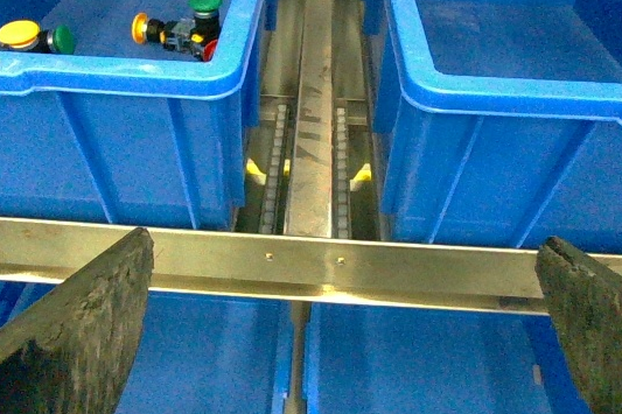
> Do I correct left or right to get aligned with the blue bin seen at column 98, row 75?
left
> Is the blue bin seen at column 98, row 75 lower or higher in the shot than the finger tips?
higher
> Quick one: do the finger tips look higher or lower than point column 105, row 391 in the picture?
higher
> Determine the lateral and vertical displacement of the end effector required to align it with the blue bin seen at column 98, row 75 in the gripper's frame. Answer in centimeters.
left by 11.7 centimeters; down by 2.5 centimeters
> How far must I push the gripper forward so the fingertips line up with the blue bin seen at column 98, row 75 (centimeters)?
16.0 centimeters
